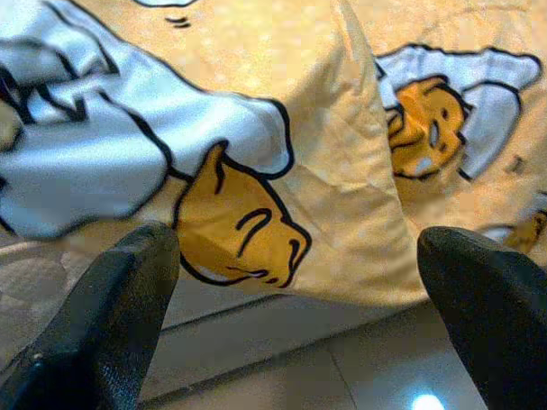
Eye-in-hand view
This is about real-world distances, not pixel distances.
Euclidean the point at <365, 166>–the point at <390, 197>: 2 inches.
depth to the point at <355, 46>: 13 inches.
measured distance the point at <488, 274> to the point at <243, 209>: 9 inches.
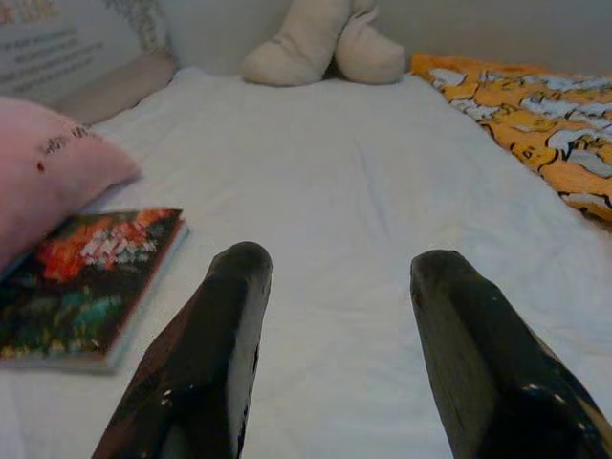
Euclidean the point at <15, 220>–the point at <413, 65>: 49 inches.
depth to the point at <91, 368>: 11 inches.
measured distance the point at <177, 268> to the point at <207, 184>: 8 inches.
